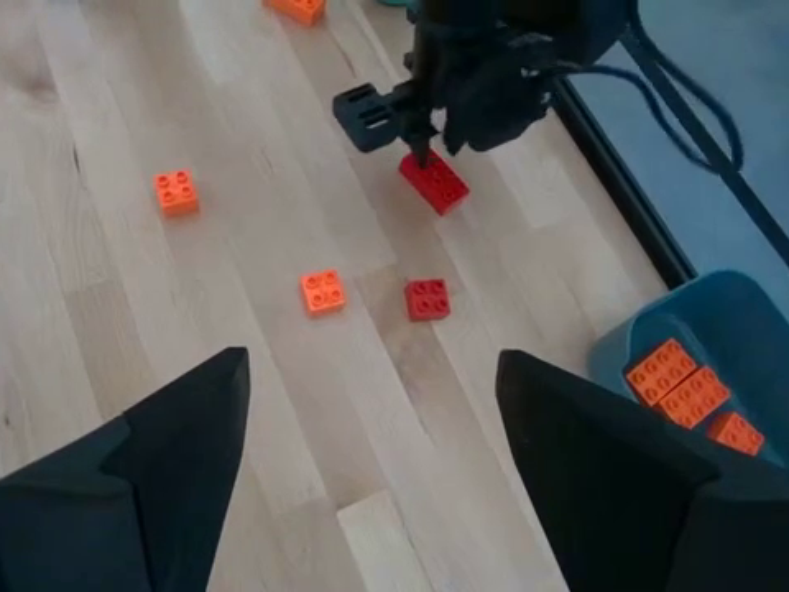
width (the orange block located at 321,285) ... 3.3 cm
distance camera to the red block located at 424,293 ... 46.2 cm
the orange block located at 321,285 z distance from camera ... 45.1 cm
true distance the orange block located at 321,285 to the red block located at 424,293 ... 9.1 cm
